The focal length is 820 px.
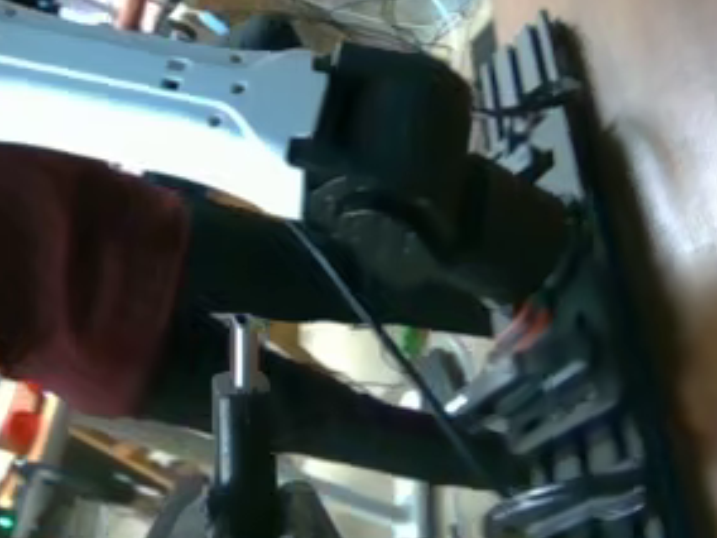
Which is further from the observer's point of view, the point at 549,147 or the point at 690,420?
the point at 549,147

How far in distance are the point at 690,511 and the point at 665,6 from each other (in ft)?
0.91

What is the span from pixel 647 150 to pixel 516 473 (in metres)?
0.18

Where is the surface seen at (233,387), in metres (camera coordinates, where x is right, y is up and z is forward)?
(-0.015, -0.014, 0.099)

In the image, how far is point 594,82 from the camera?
500mm

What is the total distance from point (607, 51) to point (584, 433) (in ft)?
0.80

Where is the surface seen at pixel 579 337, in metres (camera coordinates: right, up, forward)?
(0.095, -0.029, 0.375)

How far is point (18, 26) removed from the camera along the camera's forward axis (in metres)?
0.35

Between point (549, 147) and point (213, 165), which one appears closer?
point (213, 165)

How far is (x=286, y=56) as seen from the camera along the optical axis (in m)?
0.36

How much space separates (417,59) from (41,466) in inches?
43.89

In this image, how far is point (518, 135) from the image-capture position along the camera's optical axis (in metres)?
0.49

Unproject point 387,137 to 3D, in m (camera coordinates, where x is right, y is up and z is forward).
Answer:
(0.011, 0.056, 0.348)

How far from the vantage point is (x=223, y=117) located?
13.52 inches

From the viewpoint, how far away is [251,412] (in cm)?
9.5

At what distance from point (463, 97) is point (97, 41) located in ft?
0.54

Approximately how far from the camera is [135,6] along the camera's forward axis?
7.029ft

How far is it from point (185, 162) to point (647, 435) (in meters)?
0.22

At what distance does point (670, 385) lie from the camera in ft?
1.22

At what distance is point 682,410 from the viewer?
14.20 inches
